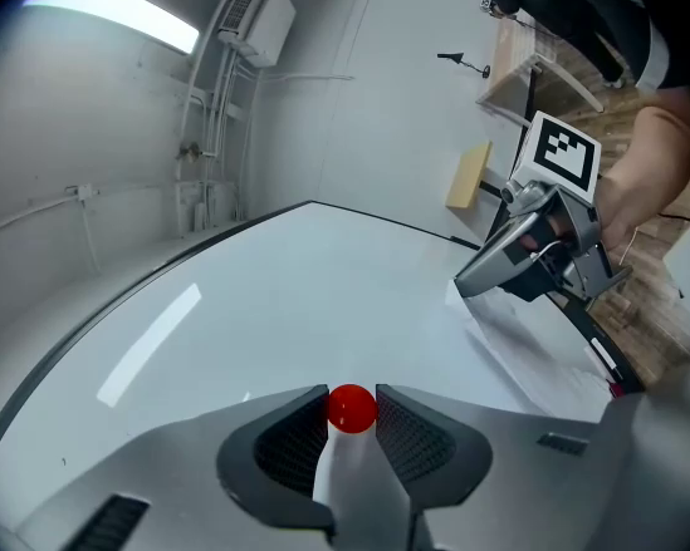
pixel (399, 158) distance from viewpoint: 1.8 m
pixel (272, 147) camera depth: 1.9 m
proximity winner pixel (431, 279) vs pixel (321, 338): Pixel (321, 338)
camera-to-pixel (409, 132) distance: 1.7 m
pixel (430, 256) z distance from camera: 0.4 m
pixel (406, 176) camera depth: 1.9 m
